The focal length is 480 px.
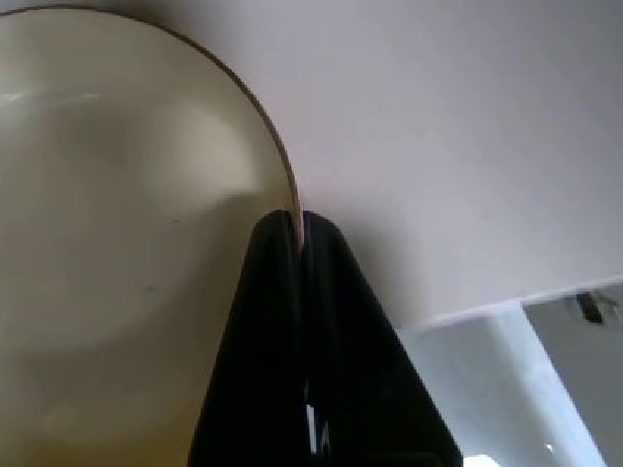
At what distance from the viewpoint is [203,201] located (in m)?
0.152

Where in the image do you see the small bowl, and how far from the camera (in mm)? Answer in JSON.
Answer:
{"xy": [27, 256], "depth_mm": 155}

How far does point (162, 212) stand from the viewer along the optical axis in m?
0.154

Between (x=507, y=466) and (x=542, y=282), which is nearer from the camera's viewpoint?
(x=542, y=282)

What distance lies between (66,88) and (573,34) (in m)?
0.170

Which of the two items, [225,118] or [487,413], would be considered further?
[487,413]

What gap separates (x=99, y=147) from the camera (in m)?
0.155

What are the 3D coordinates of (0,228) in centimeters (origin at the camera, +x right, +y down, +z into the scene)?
(-10.8, -0.2, 15.5)

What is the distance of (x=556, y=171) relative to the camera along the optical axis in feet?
0.526

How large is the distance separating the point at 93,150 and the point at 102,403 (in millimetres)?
84

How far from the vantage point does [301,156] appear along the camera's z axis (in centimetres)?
15.8

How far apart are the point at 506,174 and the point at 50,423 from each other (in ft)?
0.548

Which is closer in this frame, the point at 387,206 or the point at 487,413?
the point at 387,206

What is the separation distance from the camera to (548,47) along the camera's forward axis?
167 mm

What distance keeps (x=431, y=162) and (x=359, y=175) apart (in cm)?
2.3

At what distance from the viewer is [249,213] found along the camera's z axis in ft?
0.484

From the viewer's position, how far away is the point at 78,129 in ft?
0.507

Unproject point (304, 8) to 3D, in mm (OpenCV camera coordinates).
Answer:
(-3, -77, 163)
